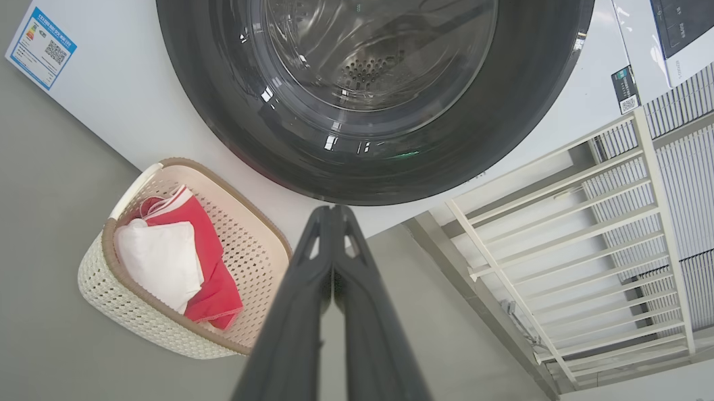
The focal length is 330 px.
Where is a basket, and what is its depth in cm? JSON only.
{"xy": [257, 253], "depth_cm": 63.7}
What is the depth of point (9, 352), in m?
0.35
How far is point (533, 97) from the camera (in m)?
0.40
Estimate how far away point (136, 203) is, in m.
0.45
